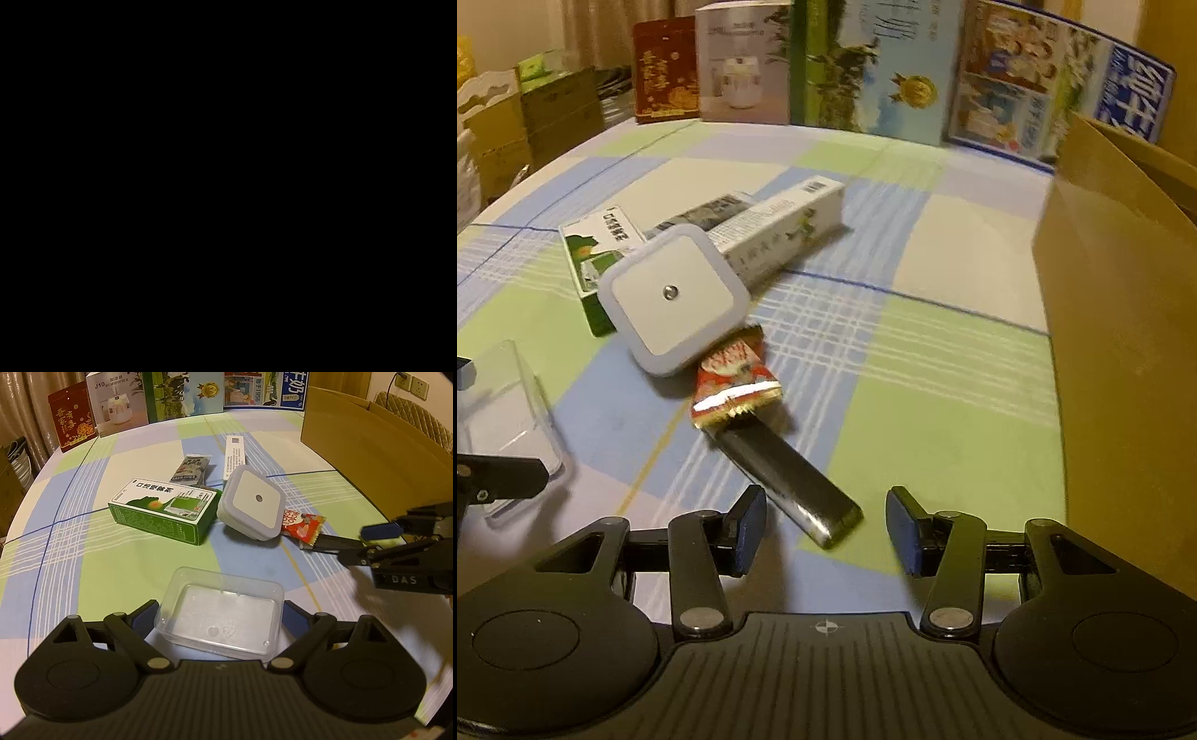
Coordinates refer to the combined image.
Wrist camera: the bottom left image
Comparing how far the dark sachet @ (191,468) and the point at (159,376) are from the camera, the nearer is the dark sachet @ (191,468).
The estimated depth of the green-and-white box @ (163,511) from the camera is 205 mm.
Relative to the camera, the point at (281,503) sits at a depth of 213 mm.
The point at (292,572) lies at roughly 196 mm from the camera.
